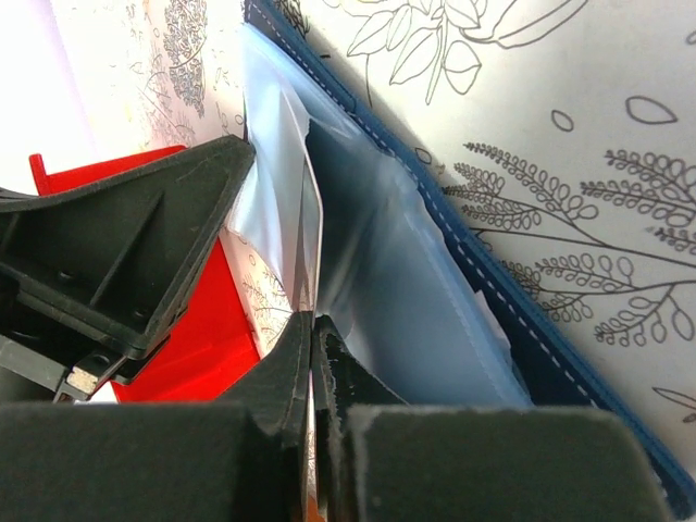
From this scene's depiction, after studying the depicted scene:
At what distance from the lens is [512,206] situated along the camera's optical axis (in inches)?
3.72

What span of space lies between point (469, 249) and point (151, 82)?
0.249 metres

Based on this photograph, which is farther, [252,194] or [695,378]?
[252,194]

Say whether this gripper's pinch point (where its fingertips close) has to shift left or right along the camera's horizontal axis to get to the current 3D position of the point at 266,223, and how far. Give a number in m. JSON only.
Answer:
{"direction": "left", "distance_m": 0.021}

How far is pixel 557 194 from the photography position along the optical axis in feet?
0.282

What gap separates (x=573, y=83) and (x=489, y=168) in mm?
23

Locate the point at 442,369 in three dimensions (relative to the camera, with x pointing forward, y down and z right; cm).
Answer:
(11.9, 2.7, 2.3)

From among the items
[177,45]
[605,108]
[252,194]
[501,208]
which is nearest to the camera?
[605,108]

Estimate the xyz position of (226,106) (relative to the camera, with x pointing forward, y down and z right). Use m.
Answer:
(0.195, -0.065, -0.051)

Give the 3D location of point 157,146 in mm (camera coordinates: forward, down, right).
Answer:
(319, -80, -133)

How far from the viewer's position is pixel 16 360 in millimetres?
147

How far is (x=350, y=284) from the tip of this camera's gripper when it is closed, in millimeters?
17

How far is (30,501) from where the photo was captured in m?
0.028

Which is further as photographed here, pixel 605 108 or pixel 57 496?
pixel 605 108

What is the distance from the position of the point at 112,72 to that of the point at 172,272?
0.280 m

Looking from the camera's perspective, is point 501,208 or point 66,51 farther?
point 66,51

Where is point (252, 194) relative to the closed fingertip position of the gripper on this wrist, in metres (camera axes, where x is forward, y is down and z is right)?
(0.039, -0.047, -0.028)

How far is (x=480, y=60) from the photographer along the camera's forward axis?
0.295 feet

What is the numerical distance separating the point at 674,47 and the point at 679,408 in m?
0.056

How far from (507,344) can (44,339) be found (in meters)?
0.154

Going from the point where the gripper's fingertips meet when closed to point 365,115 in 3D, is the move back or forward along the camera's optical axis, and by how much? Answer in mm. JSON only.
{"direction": "back", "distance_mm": 28}

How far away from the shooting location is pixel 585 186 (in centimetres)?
8.1

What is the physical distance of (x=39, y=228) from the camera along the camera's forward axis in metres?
0.161

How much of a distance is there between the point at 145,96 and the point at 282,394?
0.932 feet

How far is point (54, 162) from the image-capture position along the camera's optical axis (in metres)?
0.593

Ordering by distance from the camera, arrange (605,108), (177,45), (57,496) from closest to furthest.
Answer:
(57,496), (605,108), (177,45)

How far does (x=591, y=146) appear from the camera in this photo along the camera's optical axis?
0.078 meters
